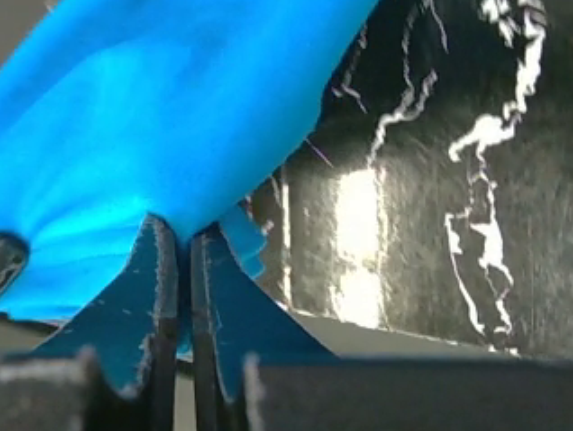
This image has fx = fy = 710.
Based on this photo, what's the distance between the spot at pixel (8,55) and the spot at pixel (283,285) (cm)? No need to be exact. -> 18cm
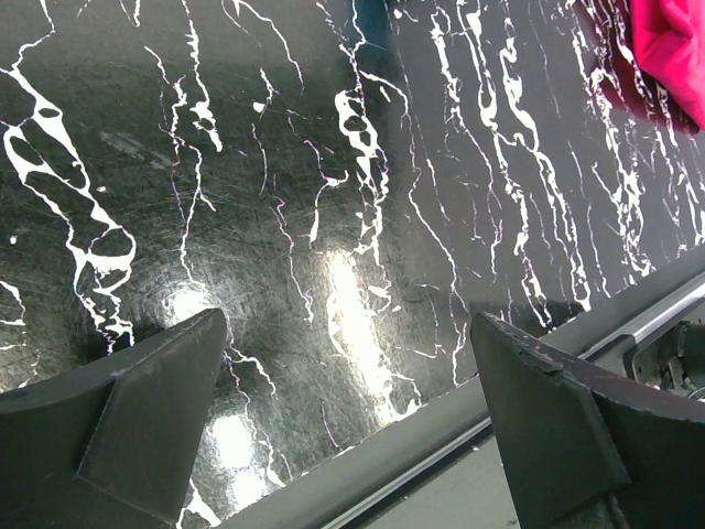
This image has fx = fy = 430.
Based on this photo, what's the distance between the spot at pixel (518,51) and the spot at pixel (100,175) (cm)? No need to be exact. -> 34cm
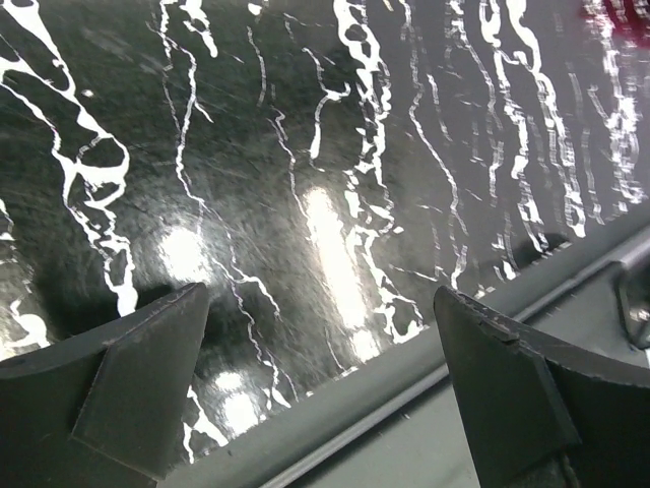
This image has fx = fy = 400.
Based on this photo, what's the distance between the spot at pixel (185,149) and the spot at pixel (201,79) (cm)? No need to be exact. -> 3cm
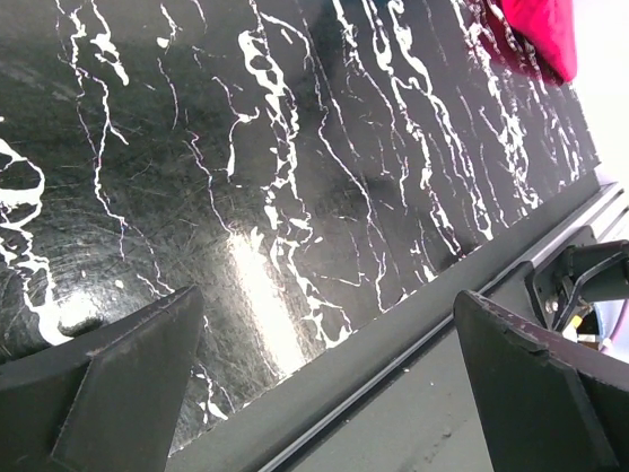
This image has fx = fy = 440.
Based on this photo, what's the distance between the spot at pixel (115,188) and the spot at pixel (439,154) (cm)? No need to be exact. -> 27cm
